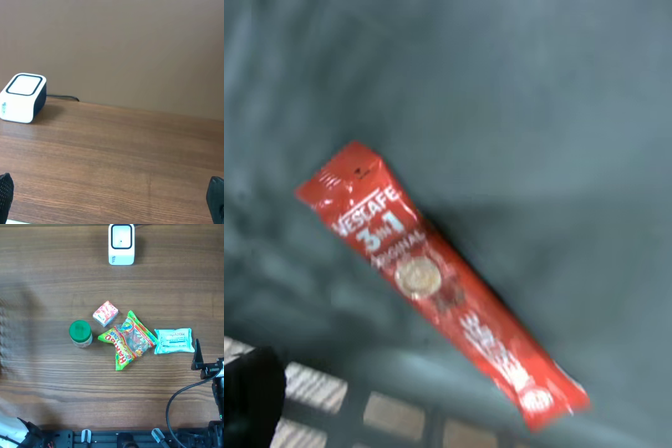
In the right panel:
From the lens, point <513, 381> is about 17.8 cm away.
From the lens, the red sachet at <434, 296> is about 16.2 cm away.
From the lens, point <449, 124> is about 13.8 cm away.
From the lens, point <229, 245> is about 17.0 cm away.
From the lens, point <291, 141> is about 14.7 cm away.
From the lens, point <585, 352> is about 17.4 cm away.
